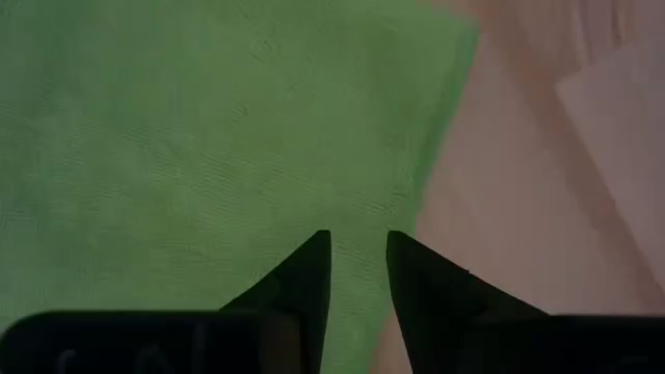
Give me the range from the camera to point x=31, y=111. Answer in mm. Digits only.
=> 133
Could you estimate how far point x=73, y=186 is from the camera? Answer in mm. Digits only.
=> 134
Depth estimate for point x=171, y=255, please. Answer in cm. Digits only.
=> 13.6
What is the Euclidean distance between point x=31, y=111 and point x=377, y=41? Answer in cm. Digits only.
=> 14.1
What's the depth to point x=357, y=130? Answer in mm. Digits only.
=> 136
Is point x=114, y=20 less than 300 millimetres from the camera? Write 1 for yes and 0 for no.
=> 1
